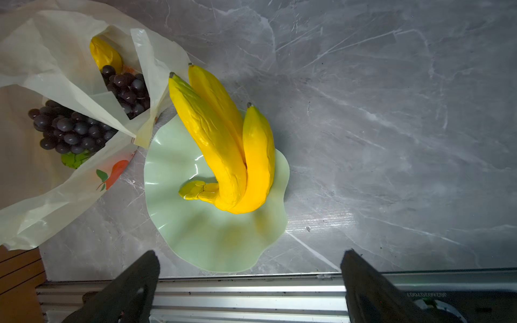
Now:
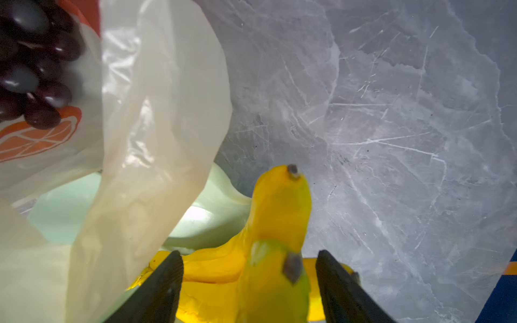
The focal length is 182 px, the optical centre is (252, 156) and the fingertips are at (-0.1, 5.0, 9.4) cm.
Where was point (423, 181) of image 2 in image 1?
[400, 58]
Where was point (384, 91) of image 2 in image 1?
[311, 18]
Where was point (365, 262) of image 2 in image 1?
[381, 161]
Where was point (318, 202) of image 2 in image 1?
[301, 120]
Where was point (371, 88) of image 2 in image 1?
[301, 23]
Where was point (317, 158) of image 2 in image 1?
[284, 88]
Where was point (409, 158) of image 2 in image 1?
[368, 48]
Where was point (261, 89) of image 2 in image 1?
[232, 68]
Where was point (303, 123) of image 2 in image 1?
[264, 71]
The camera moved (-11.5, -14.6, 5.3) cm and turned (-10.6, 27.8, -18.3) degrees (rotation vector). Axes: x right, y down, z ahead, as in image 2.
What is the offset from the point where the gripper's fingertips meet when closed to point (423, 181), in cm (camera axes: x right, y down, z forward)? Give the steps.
Match in image 1: (400, 58)
Lens distortion: small, but non-square pixels can throw off triangulation
Depth by eye ≈ 22.6 cm
Right of the camera ≈ 21.4 cm
Down from the camera ≈ 2.9 cm
Offset = (right, down, depth) - fingertips = (21.4, 2.9, 22.6) - (-0.1, 5.0, 9.4) = (21.5, -2.1, 13.2) cm
Between the fingers? no
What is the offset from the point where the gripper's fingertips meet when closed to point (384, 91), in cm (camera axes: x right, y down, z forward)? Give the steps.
Match in image 1: (311, 18)
Lens distortion: small
Corrected for the turn = (311, 18) rotated by (10.6, -27.8, 18.3) degrees = (272, -11)
Parallax in x = 272 - 384 = -112 px
Pixels from centre = 272 - 252 = 20 px
Depth = (focal length · move right - pixels from centre · move ahead) / parallax = (182 · (-11.5) - 20 · 5.3) / (-112) = (-2093 - 106) / (-112) = -2199 / (-112) = 19.6 cm
Right of the camera ≈ 14.3 cm
Down from the camera ≈ -6.6 cm
Offset = (right, down, depth) - fingertips = (14.3, -6.6, 19.6) - (-0.1, 5.0, 9.4) = (14.4, -11.6, 10.2) cm
Between the fingers? no
